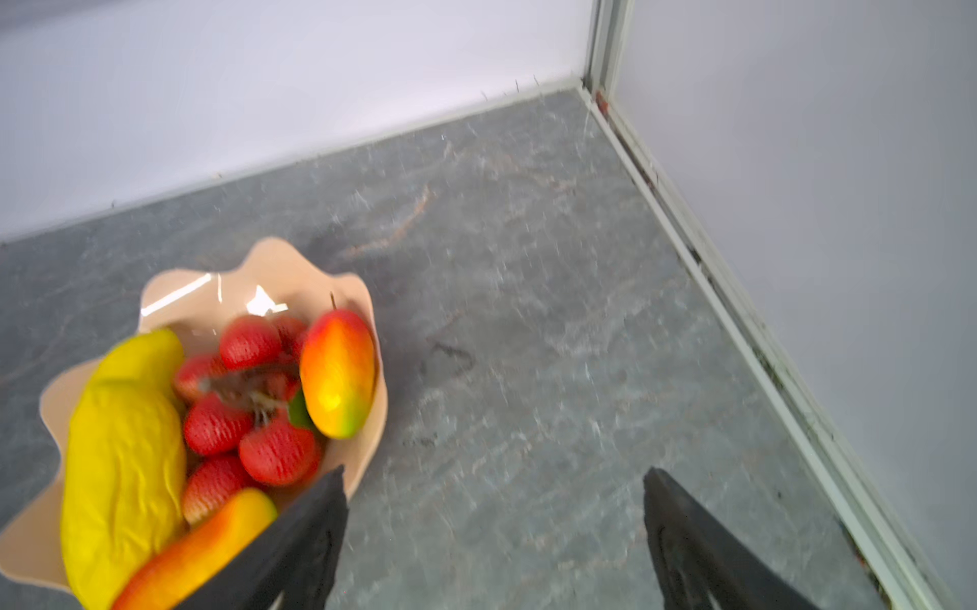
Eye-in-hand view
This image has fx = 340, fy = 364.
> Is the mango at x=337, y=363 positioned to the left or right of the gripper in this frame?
Hmm, left.
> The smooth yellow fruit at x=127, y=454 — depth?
About 0.192 m from the camera.
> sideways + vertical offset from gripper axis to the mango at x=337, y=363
To line the gripper up with the mango at x=337, y=363 in its own frame, it should move 0.097 m left and 0.048 m down.
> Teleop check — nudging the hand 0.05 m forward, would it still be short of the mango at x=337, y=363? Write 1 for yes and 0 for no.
1
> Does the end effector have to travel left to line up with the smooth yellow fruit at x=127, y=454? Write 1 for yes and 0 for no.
1
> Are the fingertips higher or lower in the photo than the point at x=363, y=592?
The fingertips are higher in the photo.
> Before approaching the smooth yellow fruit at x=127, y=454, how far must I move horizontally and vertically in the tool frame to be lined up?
It's 0.203 m left and 0.074 m down in the gripper's frame.
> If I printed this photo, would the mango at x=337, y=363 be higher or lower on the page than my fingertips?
The mango at x=337, y=363 is higher in the photo.
